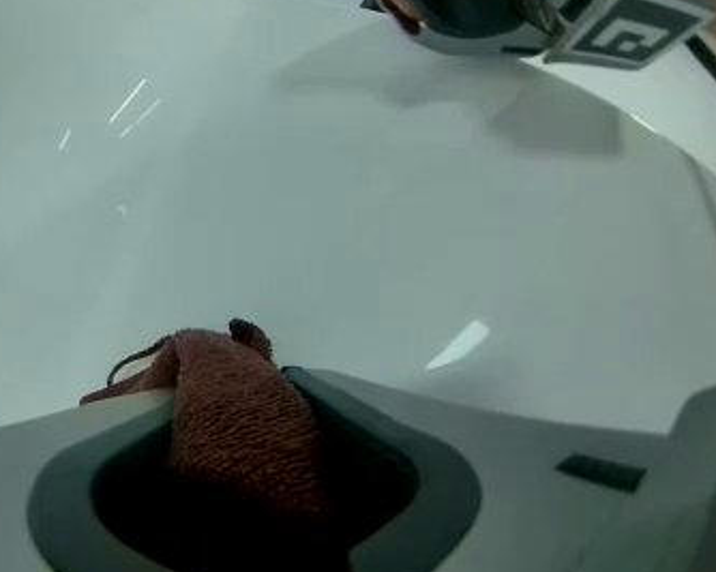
Hey, which is nearer the camera, the point at <429, 478> or the point at <494, 35>? Reply in plain English.
the point at <429, 478>
Hey, which is nearer the camera, the point at <266, 9> or the point at <326, 410>? Reply in plain English.
the point at <326, 410>
Estimate the real-world distance between the point at <429, 478> and the point at <494, 35>. Use m. Reply in plain English.
I'd say 0.160 m.
What is the true 3D distance from the point at <266, 9> to the point at <326, 410>? Use m. Reply in plain English.
Looks like 0.270 m.
